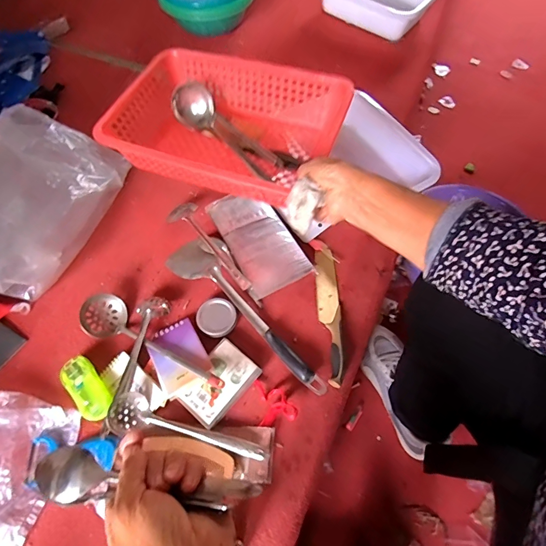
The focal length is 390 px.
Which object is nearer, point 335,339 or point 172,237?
point 335,339

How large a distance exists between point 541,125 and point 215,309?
113.6 centimetres

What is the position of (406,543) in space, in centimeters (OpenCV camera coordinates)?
(21.5, 43.6, 62.1)

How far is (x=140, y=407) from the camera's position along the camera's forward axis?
53.4cm

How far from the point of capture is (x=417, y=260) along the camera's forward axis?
0.38 m

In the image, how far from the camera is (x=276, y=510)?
0.50 metres

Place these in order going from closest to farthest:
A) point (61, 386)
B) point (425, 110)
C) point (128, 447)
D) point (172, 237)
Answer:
point (128, 447)
point (61, 386)
point (172, 237)
point (425, 110)

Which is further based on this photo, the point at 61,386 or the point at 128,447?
the point at 61,386

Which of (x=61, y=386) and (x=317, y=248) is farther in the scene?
(x=317, y=248)

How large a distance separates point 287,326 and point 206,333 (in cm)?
12.9

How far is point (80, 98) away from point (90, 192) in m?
0.33

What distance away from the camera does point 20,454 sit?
1.675 feet

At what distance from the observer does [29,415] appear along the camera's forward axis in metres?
0.53

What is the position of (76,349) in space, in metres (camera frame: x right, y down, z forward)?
(-0.305, 0.119, 0.597)

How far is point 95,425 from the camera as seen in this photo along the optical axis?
1.779ft

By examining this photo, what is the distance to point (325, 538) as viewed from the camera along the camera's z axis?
623 mm

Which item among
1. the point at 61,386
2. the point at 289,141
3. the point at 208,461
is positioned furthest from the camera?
the point at 289,141

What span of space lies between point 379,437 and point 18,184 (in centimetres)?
76.8

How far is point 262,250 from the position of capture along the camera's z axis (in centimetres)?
66.9

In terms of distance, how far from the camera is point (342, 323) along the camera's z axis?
2.032ft

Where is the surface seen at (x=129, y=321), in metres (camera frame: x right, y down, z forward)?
(-0.230, 0.077, 0.617)

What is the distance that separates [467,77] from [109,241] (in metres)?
1.20

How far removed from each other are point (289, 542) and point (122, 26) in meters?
1.21
